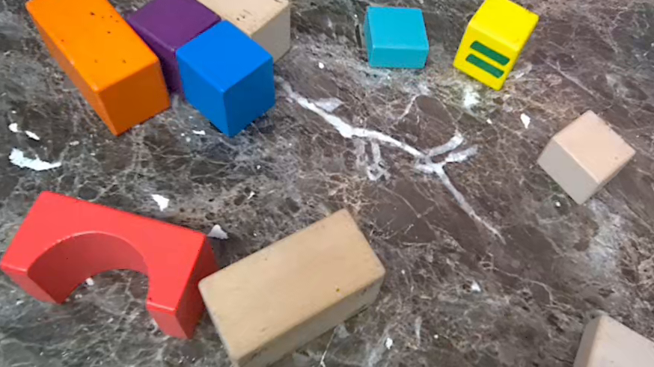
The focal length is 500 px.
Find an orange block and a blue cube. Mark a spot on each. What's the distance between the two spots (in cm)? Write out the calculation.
Orange block: pixel (102, 54), depth ≈ 21.2 cm
Blue cube: pixel (227, 69), depth ≈ 21.5 cm
Offset across the image ≈ 5.2 cm
Depth offset = 21.5 - 21.2 = 0.3 cm
Straight-line distance = sqrt(offset across the image^2 + depth offset^2) = sqrt(5.2^2 + 0.3^2) = 5.2 cm
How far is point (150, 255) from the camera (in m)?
0.173
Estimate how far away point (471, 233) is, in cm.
22.8
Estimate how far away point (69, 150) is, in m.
0.221
